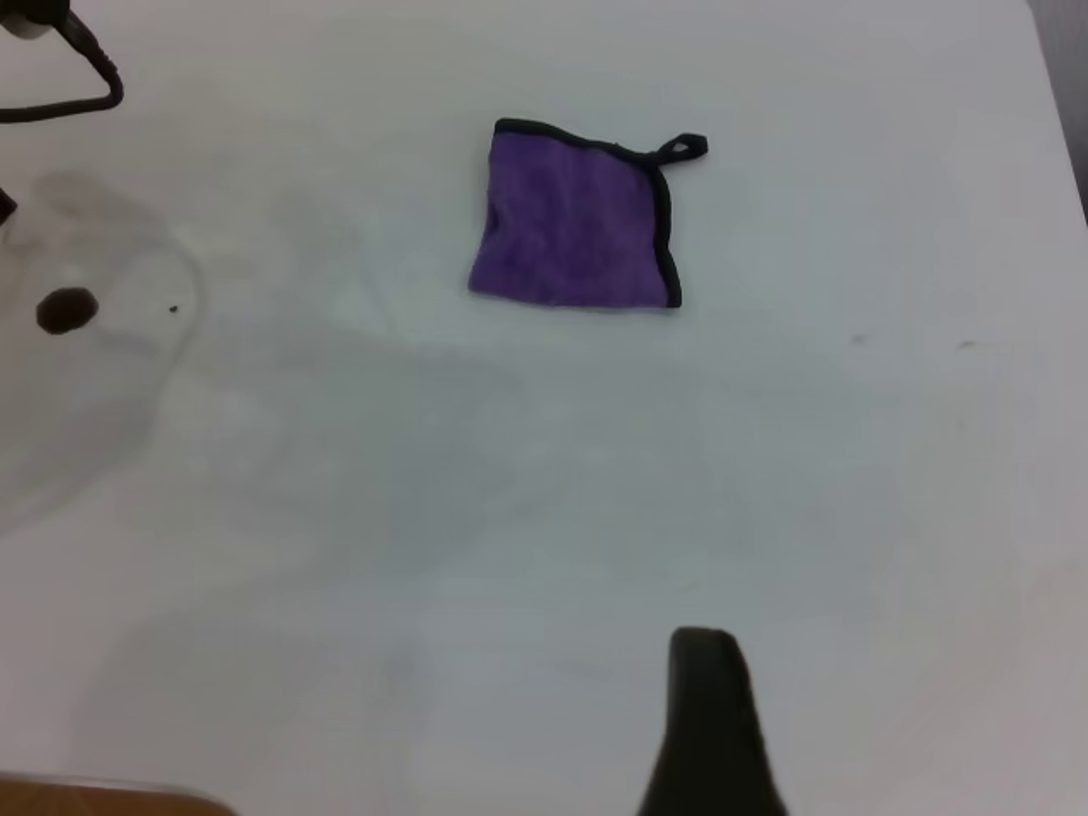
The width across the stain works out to 3.2 centimeters.
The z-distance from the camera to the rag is 58.1 centimeters.
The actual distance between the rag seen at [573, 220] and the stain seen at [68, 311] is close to 27.6 centimeters.
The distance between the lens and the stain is 55.5 centimeters.
